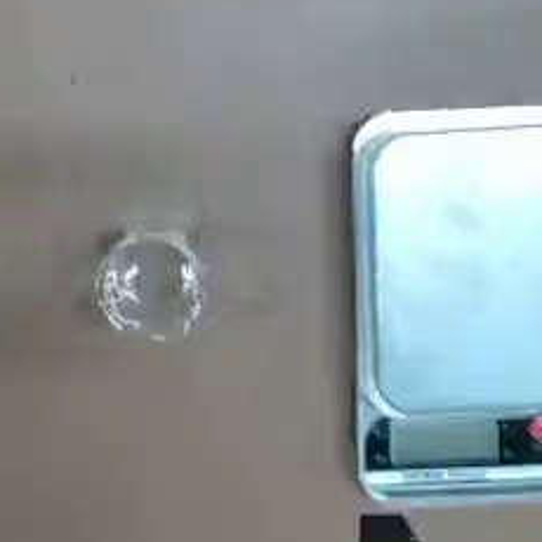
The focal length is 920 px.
Question: Ignore everything else; how wide is the measuring cup? Report lengths in centimetres.
Answer: 5.7

Question: How far does the camera sit from the measuring cup? Report lengths in centimetres.
Answer: 47.9

Question: Can you measure the measuring cup located at (151, 286) to the white electronic scale located at (505, 300)? Report lengths in centimetres.
Answer: 17.6

